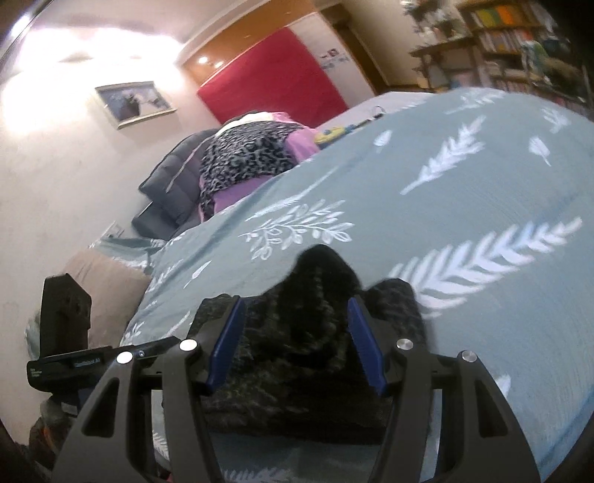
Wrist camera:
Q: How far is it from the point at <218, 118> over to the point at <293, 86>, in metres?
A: 1.31 m
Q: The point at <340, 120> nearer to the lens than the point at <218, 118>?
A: yes
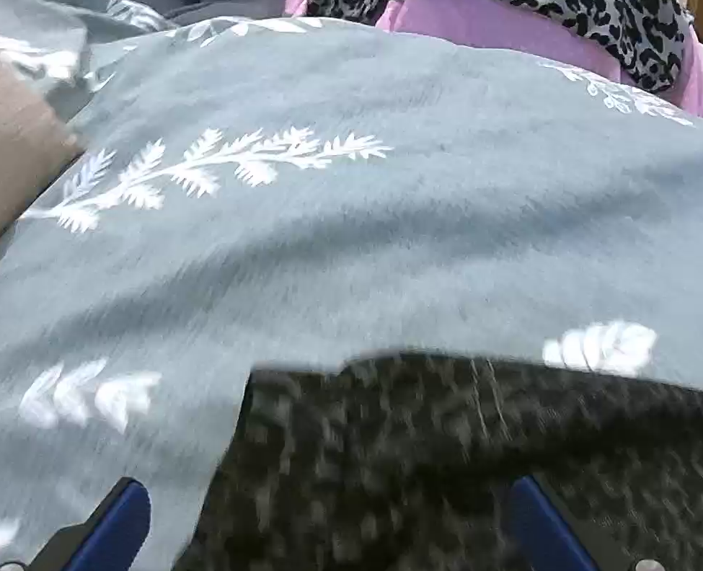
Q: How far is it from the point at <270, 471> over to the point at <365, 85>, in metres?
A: 0.29 m
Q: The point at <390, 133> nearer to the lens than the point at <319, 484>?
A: no
